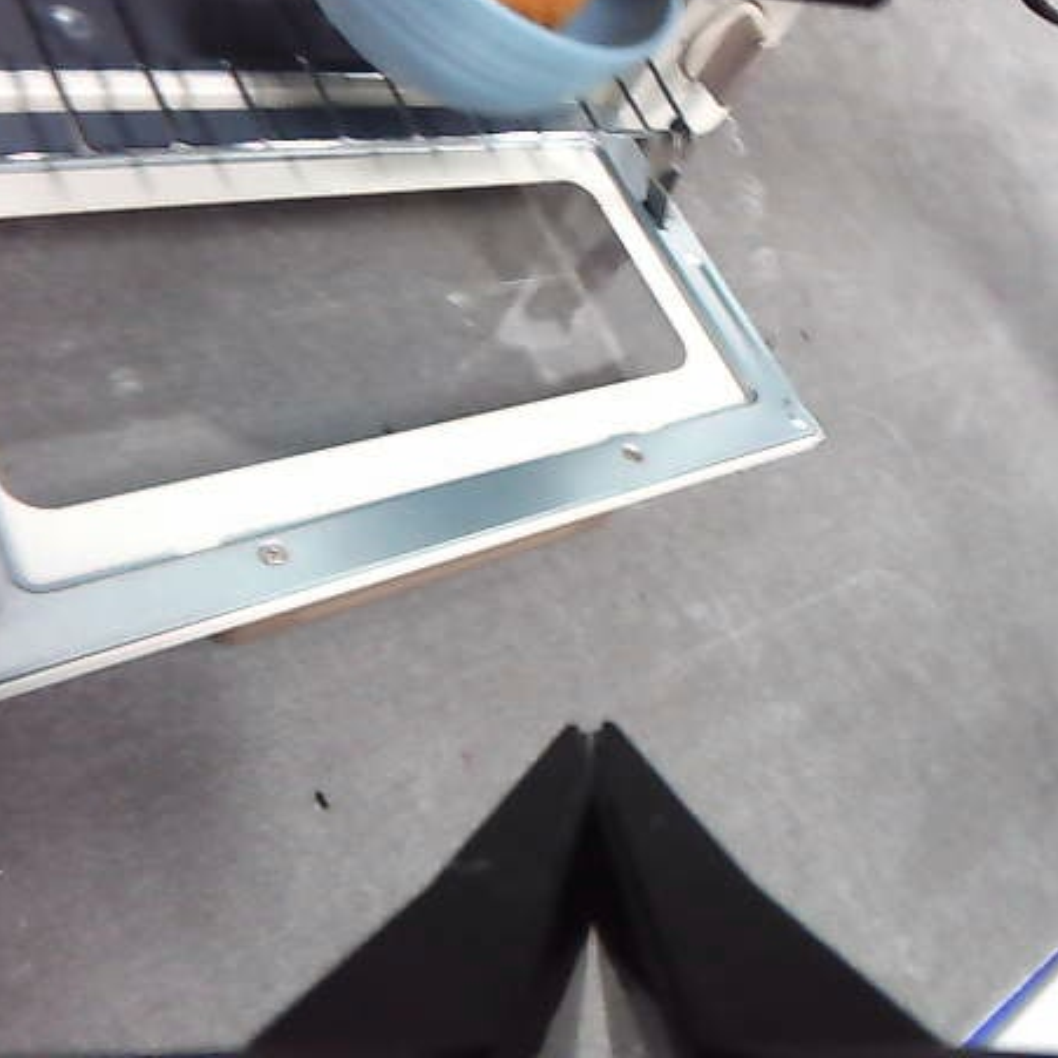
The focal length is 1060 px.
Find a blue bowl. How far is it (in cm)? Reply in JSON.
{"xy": [399, 3], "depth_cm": 27.9}
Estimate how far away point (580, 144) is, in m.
0.414
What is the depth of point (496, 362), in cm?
39.6
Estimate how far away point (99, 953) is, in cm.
24.7
